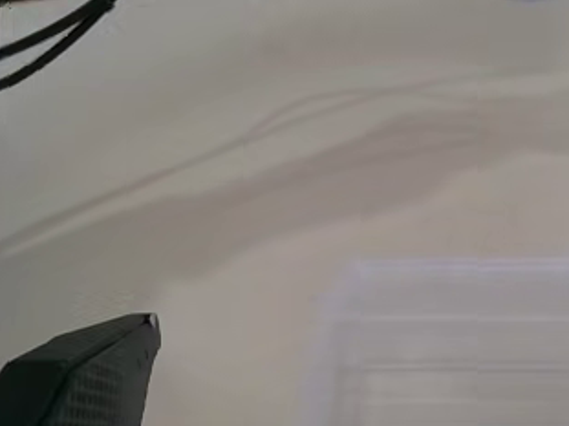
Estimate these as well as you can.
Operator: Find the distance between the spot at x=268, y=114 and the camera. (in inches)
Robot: Its depth is about 17.9 inches.
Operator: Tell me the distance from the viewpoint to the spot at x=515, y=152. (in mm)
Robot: Looks like 385 millimeters.
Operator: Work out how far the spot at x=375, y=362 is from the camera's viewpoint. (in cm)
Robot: Somewhere near 28.9 centimeters.
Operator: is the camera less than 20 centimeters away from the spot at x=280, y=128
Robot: No
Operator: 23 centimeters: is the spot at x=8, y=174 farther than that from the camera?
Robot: Yes
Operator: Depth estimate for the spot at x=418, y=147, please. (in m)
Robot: Approximately 0.403 meters.
